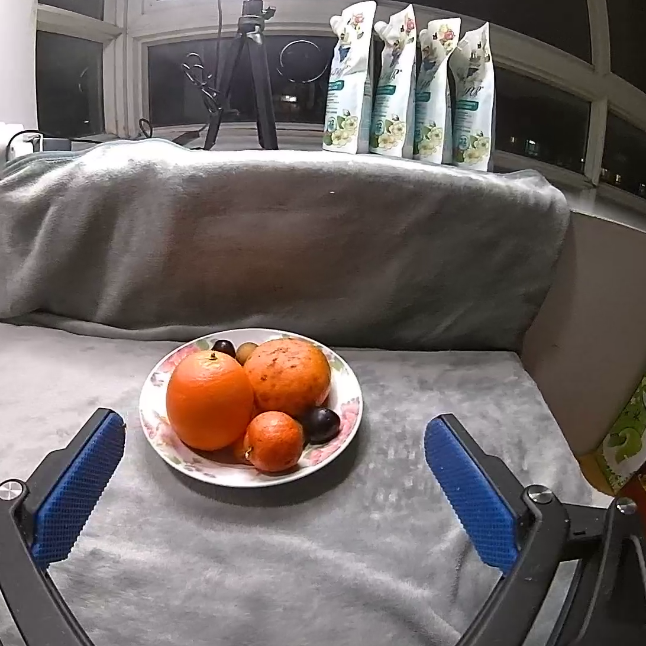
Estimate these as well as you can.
Estimate the true distance between the flowered plate located at (344,411) and the small mandarin located at (274,442). (in cm)

8.1 centimetres

I'd like to know the width of the small mandarin. (in cm)

3.9 centimetres

Who's farther from the camera here, the blanket-covered backrest or the small mandarin?

The blanket-covered backrest

the depth at the tripod? (in cm)

35.4 centimetres

